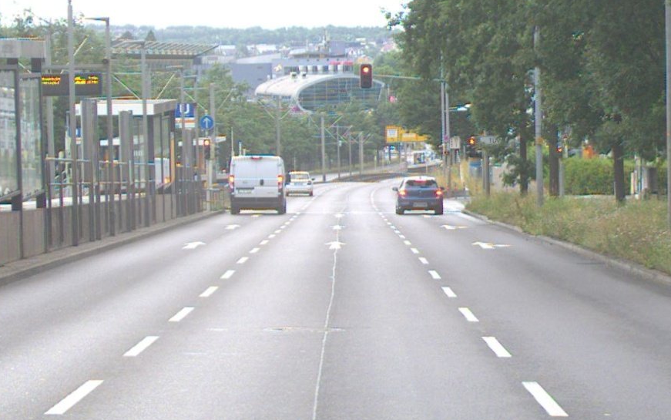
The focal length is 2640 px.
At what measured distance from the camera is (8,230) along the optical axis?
40.4 metres

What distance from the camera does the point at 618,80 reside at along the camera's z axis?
190 feet

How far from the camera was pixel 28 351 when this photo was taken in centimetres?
2384

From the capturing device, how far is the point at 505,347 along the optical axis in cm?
2488

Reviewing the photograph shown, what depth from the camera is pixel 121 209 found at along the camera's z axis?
192 ft

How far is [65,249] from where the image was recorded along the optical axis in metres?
48.0

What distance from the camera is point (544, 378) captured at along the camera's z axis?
67.1ft

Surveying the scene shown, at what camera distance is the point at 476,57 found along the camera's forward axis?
79198mm
